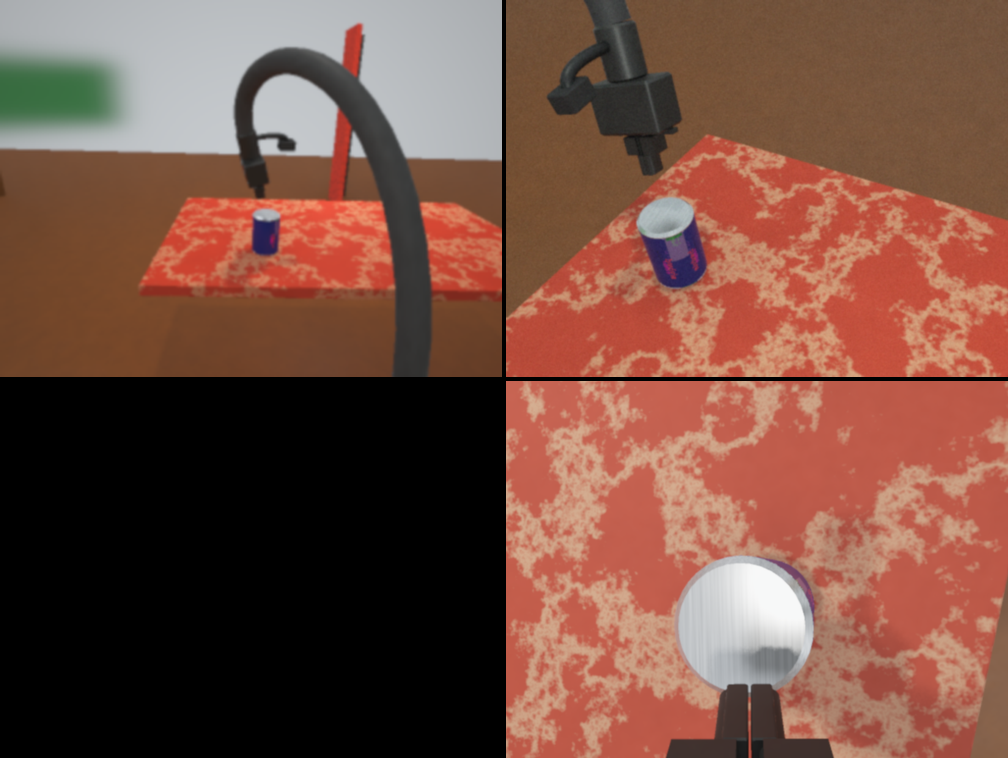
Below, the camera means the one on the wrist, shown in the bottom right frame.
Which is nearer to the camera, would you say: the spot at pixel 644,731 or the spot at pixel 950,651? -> The spot at pixel 950,651
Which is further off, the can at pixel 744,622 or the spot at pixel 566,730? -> The spot at pixel 566,730
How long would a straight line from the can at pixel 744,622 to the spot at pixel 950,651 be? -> 177 mm
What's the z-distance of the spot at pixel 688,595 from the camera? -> 184 mm
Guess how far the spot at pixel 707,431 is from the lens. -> 296 mm
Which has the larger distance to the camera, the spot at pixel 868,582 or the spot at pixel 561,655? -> The spot at pixel 561,655
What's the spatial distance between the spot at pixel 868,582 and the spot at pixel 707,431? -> 180 mm
